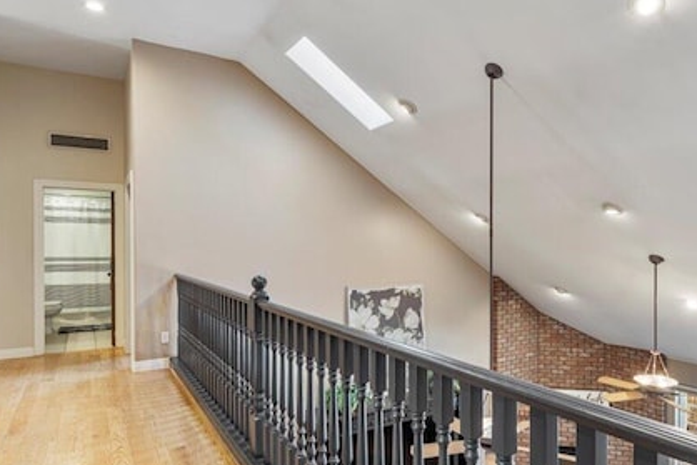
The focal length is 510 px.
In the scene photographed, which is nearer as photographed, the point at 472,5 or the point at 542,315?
the point at 472,5

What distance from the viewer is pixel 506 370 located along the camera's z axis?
7.81 m

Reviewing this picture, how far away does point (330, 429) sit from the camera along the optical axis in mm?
1828

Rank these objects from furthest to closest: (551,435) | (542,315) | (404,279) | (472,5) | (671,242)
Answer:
(542,315), (404,279), (671,242), (472,5), (551,435)

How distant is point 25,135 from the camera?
5.96 m

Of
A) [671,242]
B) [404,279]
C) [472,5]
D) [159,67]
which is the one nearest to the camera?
[472,5]

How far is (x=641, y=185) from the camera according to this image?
3802mm

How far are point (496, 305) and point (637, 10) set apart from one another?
5.62 m

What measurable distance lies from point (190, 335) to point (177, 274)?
0.99 m

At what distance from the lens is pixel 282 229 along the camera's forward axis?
5901mm

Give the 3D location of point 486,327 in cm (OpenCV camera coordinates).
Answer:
(209, 144, 750)

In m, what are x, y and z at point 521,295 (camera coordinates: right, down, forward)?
(2.75, 1.01, 7.82)

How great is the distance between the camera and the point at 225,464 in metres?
2.74

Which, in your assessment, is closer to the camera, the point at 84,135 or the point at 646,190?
the point at 646,190

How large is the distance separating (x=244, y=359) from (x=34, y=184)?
4.40 metres

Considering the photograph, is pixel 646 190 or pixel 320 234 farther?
pixel 320 234

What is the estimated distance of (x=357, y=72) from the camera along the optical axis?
15.3 feet

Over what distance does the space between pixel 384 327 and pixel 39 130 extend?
450cm

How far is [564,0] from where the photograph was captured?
2.91m

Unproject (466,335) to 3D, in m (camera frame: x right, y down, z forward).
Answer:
(1.73, 1.51, 7.28)

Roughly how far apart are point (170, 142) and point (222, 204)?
0.78m

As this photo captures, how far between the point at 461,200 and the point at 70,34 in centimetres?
414

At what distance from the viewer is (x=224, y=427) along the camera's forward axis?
9.91 ft
